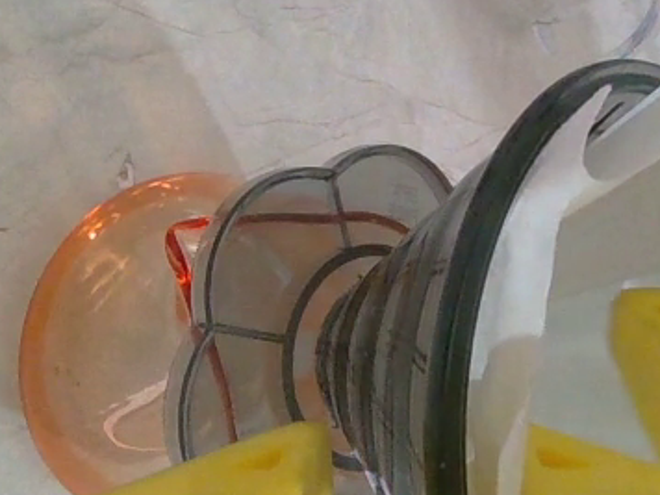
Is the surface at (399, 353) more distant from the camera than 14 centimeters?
No.
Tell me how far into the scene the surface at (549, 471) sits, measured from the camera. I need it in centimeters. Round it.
Looks like 7 centimeters.
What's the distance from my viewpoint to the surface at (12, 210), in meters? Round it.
Looks like 0.21 meters.
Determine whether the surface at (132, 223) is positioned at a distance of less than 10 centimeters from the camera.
No.
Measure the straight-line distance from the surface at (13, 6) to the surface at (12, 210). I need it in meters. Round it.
About 0.06 meters, straight-line.
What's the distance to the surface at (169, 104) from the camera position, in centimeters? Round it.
24 centimeters or so.
